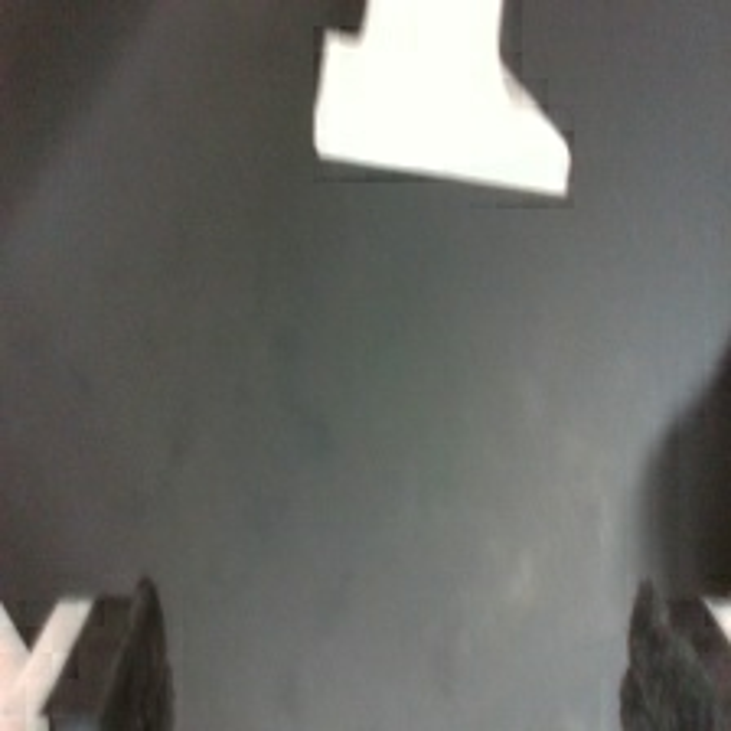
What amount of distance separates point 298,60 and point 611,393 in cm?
12.2

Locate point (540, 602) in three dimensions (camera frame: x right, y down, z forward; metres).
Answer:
(0.060, 0.048, 0.183)

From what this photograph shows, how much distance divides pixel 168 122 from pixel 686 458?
0.610 ft

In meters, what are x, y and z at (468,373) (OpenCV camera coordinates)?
(0.033, 0.003, 0.175)

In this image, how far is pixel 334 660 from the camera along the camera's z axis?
0.598ft

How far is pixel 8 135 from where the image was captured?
163 millimetres

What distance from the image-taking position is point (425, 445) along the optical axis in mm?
177

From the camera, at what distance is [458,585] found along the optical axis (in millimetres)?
182

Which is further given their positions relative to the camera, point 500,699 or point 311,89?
point 500,699

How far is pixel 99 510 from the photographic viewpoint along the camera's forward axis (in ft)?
0.577

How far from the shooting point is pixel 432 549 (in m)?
0.180

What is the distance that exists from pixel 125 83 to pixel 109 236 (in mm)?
28

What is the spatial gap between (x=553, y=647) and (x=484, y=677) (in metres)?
0.025

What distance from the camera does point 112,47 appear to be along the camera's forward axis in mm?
161

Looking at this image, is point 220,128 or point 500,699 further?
point 500,699

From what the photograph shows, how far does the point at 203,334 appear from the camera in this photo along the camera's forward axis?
17.1cm

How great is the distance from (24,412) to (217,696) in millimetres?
84

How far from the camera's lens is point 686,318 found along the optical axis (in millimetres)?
176

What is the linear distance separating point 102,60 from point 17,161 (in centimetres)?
3.3

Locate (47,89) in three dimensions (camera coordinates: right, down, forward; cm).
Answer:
(-10.1, -4.7, 16.1)
